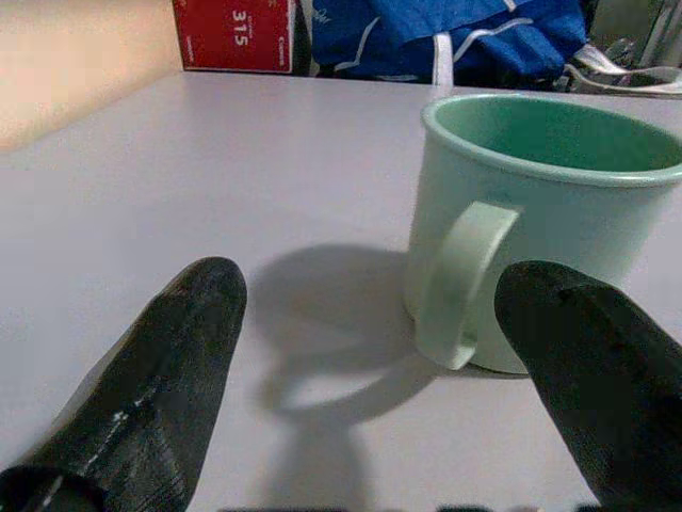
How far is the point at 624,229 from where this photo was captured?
118 millimetres

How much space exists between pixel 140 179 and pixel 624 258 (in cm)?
27.4

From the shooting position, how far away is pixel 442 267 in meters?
0.114

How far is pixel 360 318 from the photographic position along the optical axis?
180 millimetres

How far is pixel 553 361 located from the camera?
0.080 meters

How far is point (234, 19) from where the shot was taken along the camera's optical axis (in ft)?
1.844

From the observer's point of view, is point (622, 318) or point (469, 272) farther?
point (469, 272)

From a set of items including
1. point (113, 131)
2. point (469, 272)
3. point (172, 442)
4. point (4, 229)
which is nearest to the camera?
point (172, 442)

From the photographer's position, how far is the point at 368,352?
0.164m

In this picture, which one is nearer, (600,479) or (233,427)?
(600,479)

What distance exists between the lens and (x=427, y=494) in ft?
0.393

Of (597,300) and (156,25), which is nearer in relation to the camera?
(597,300)

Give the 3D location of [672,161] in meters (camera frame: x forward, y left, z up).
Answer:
(0.139, -0.108, 0.028)

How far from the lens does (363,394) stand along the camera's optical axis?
5.82 inches

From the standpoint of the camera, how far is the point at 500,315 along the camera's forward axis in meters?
0.110

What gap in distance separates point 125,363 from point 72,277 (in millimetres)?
163

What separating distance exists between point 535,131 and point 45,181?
29.1 centimetres

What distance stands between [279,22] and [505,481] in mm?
584

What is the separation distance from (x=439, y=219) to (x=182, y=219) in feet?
0.518

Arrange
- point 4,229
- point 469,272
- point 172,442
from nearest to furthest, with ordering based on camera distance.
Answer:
point 172,442
point 469,272
point 4,229

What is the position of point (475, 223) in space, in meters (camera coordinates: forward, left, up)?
(0.117, -0.037, 0.007)

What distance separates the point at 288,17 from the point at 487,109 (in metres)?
0.475

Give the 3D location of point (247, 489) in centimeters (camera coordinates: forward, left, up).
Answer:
(11.9, 2.6, -6.7)
